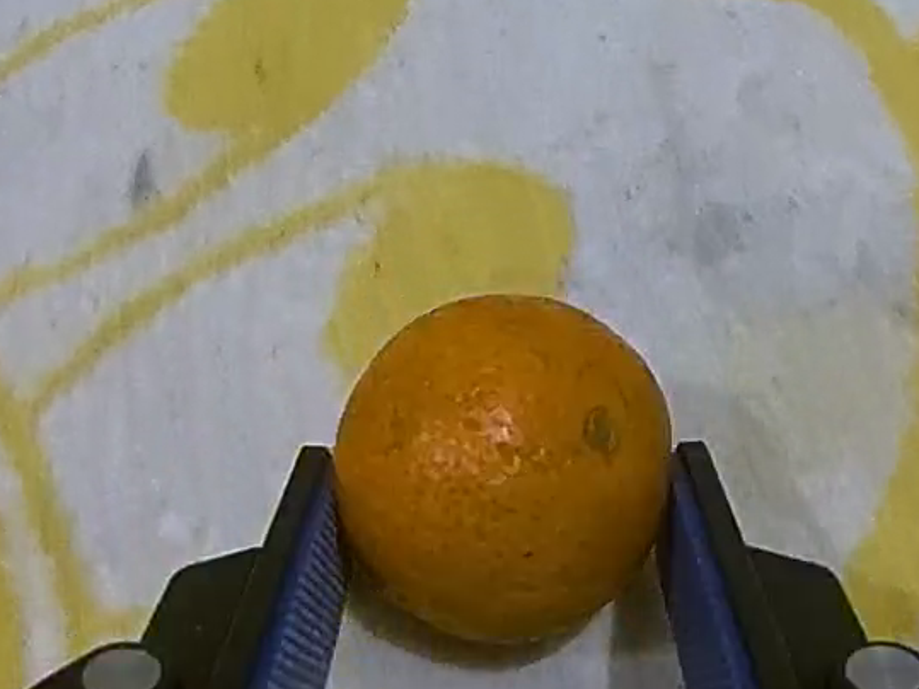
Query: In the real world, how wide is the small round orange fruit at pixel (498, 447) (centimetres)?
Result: About 3.6 cm
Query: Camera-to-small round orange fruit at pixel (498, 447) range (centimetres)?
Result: About 10.4 cm
